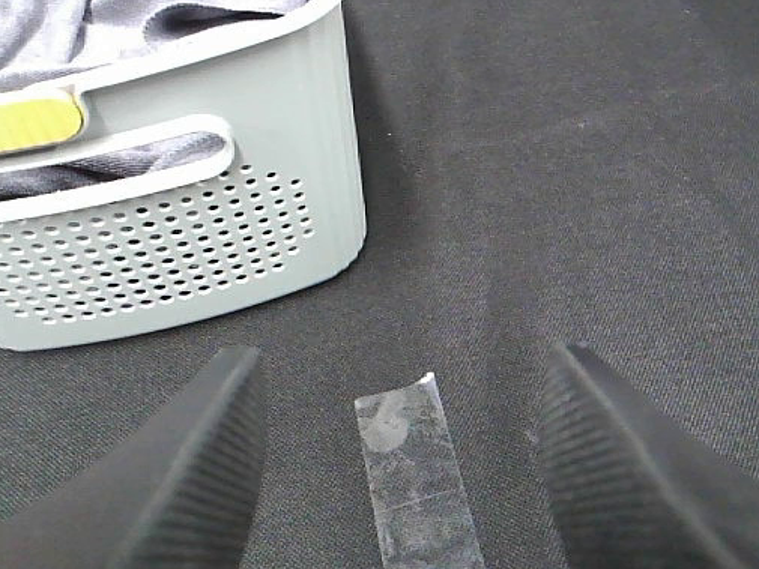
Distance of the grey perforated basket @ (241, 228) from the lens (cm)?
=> About 37.2 centimetres
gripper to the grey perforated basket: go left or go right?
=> Left
